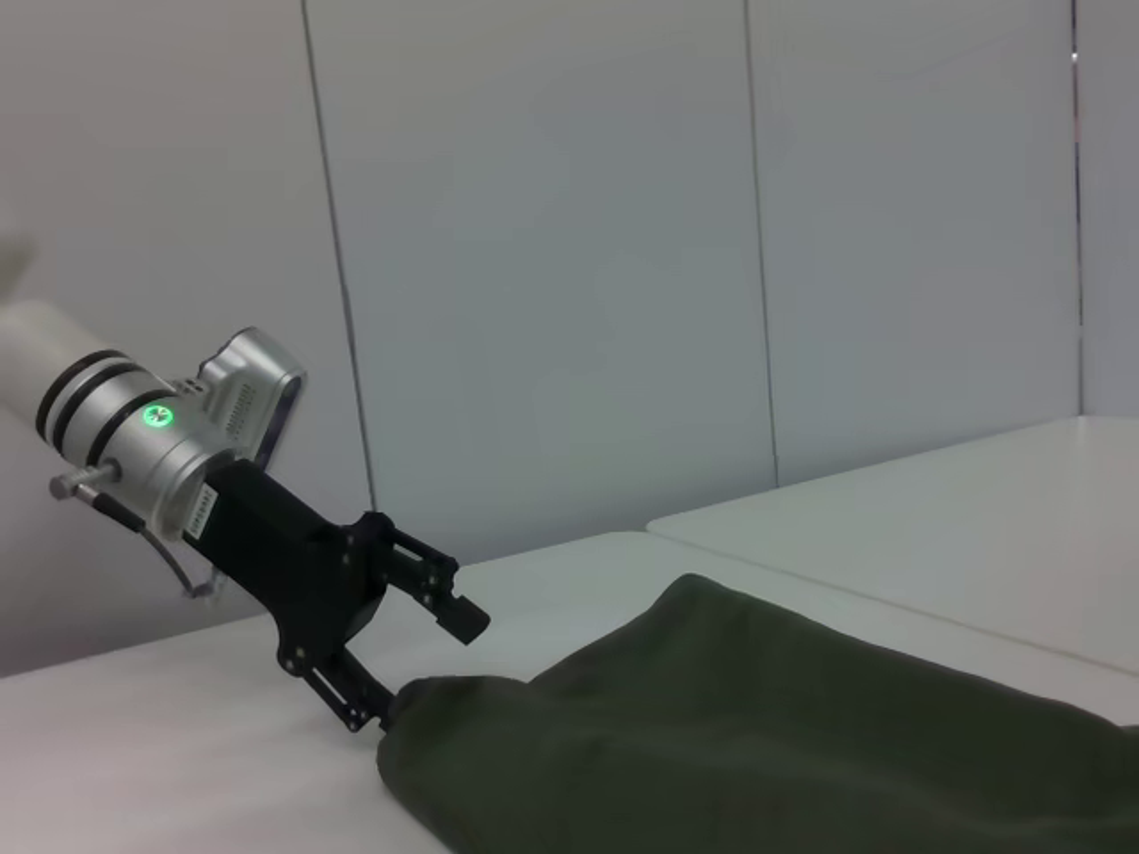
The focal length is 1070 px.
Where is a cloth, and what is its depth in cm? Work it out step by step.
Location: (725, 725)
Edge pixels: (397, 715), (1093, 715)
Span in pixels = 1093 - 397 = 696 px
True span ≈ 32.1 cm
Depth = focal length * true span / span in pixels = 1070 * 32.1 / 696 = 49.3 cm
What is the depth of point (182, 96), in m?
0.787
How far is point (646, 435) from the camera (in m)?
0.986
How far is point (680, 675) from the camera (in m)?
0.560
